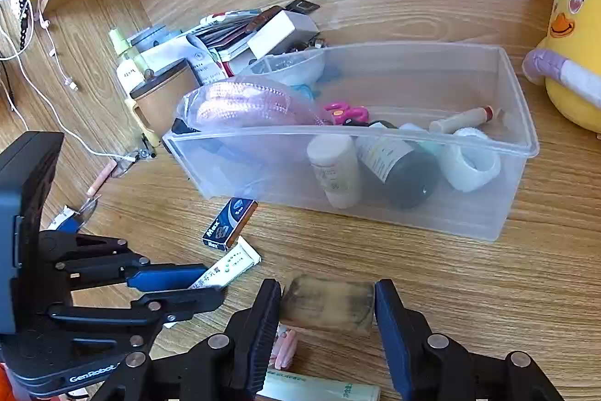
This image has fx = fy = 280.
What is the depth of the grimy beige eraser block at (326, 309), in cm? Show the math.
Physical size ≈ 2.2 cm
Opposite edges: (324, 331), (330, 279)
Size in the image = √((330 − 324)² + (331 − 279)²) = 52 px
Depth = focal length × physical size / size in the image = 280 × 2.2 / 52 = 11.8 cm
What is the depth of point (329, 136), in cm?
14.1
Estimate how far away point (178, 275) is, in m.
0.171
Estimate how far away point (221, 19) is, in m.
0.279
